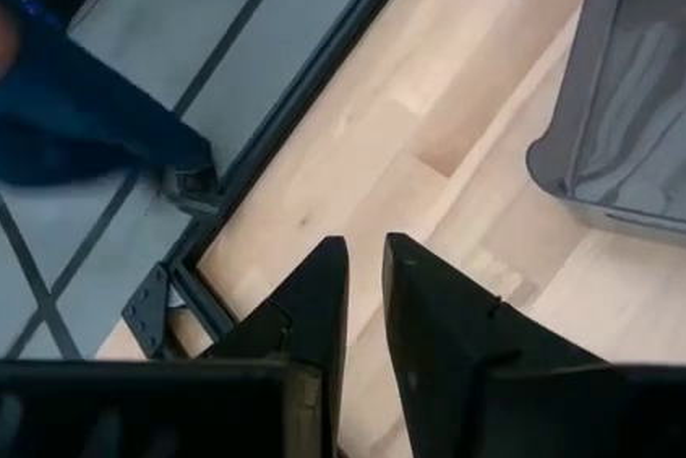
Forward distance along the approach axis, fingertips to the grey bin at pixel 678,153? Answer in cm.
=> 19.6 cm.
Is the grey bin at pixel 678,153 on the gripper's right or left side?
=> Right.
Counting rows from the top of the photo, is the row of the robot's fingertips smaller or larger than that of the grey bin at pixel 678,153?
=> Larger.
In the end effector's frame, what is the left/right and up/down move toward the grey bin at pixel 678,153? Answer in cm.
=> Right 20.5 cm, down 3.7 cm.
